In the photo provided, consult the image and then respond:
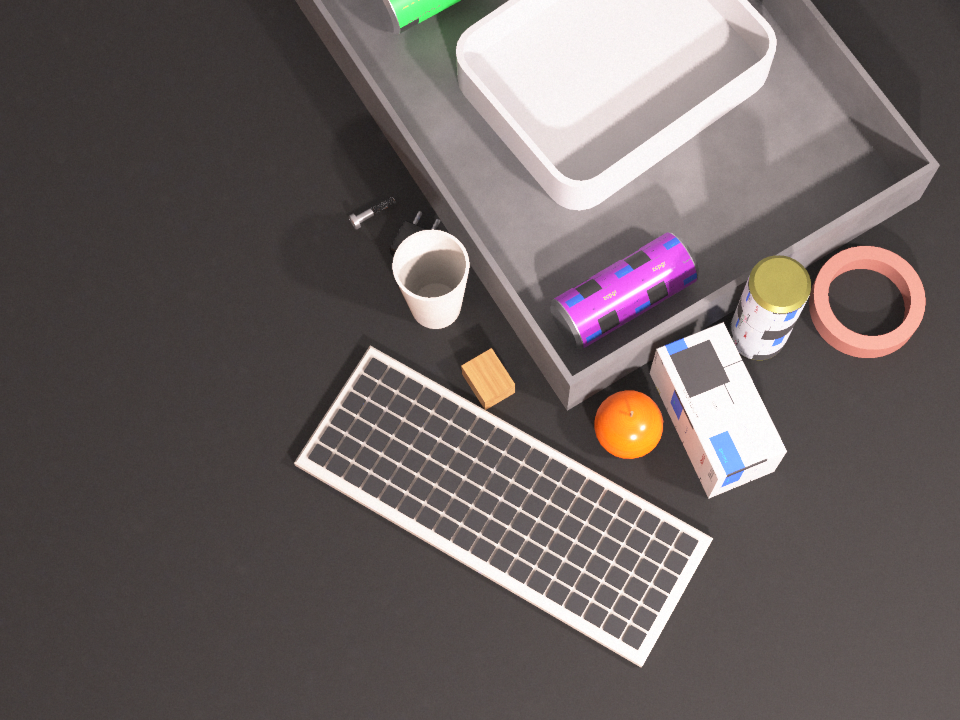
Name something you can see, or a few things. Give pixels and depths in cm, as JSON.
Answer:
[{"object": "can", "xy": [624, 290], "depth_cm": 142.7}, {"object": "bin", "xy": [608, 83], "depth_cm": 154.9}]

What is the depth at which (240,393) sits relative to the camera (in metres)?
1.459

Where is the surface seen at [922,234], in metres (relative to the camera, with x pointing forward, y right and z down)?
(1.499, 0.420, -0.119)

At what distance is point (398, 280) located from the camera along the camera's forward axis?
1384mm

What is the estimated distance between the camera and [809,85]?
1548mm

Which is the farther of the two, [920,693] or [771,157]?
[771,157]

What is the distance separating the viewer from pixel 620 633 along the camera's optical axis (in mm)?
1366

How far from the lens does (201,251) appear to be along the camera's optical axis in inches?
59.27

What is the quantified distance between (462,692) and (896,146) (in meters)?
0.645

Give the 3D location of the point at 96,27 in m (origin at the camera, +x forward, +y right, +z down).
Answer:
(1.585, -0.385, -0.334)

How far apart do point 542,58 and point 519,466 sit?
41.9 centimetres

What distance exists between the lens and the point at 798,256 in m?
1.437

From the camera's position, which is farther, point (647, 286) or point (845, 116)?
point (845, 116)

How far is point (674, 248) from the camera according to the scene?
4.718 ft

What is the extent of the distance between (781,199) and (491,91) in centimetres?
30.1

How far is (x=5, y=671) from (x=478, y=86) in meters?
0.684

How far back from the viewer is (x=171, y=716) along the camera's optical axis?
1.367m
